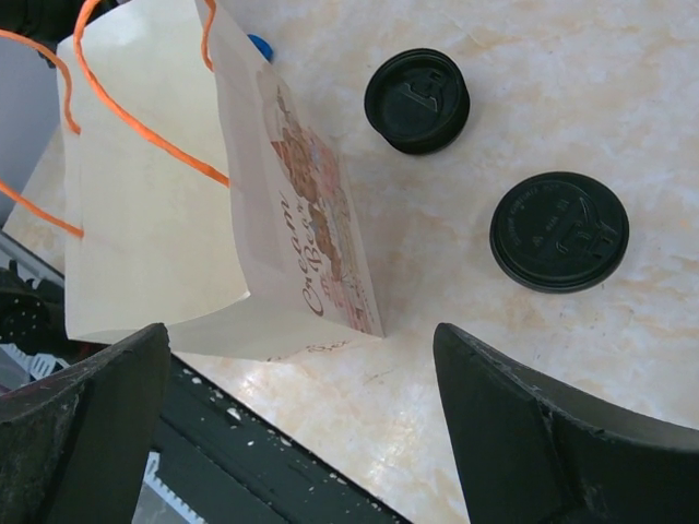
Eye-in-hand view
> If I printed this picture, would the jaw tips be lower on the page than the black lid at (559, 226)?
Yes
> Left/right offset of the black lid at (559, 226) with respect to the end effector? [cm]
Right 17.7 centimeters
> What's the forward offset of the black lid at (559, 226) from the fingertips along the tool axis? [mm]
152 millimeters
